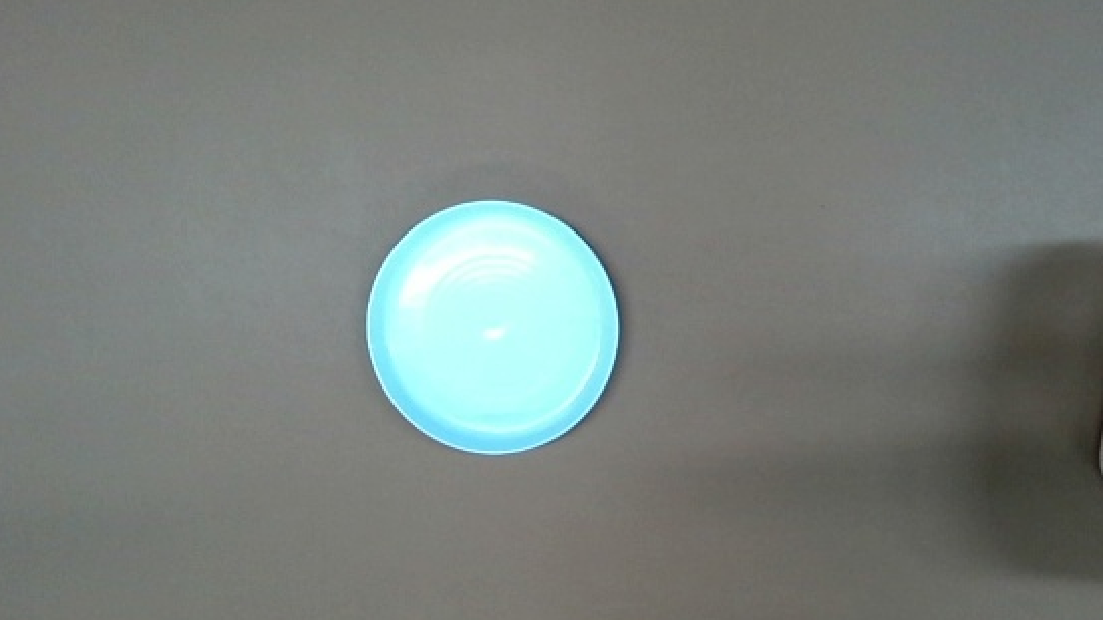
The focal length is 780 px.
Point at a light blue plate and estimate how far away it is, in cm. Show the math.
Location: (492, 308)
Opposite edges: (382, 272), (605, 383)
Size in pixels = √((605 − 382)² + (383 − 272)²) = 249 px
Physical size ≈ 18.5 cm
Distance from the camera = focal length × physical size ÷ size in pixels = 780 × 18.5 ÷ 249 = 58.0 cm
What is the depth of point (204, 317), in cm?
59.6
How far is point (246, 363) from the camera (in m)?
0.598
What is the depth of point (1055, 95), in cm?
55.8
